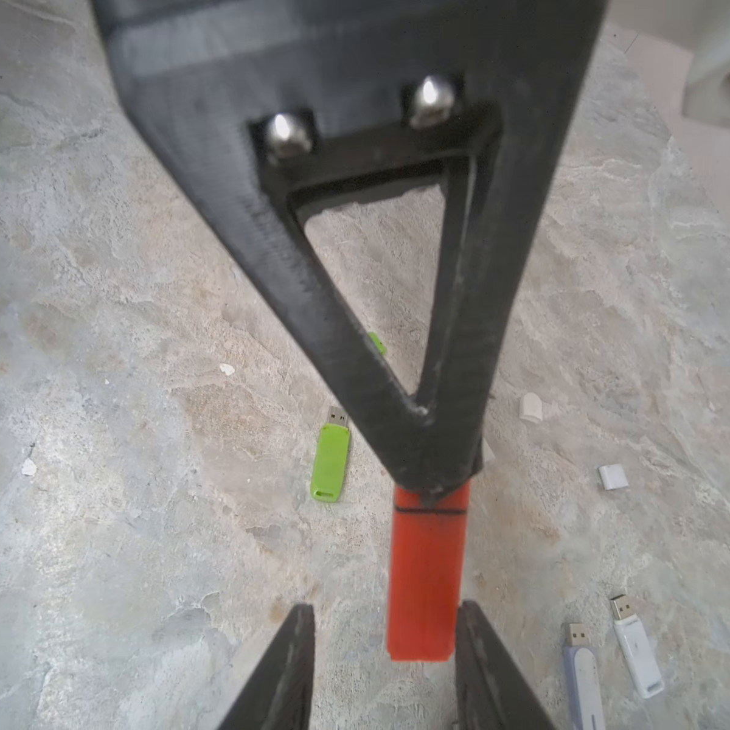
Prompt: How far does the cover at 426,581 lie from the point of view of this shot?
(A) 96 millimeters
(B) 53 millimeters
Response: A

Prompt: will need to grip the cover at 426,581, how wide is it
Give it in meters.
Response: 0.017 meters

